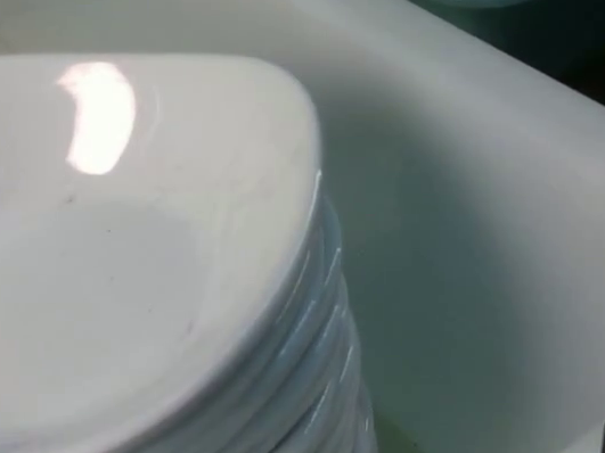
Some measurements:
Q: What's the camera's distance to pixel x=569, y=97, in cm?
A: 23.7 cm
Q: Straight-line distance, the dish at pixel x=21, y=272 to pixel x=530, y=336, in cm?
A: 12.5 cm
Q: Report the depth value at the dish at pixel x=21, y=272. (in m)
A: 0.229 m
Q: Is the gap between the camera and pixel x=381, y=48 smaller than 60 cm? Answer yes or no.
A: Yes
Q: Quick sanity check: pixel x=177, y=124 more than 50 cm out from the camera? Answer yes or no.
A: No
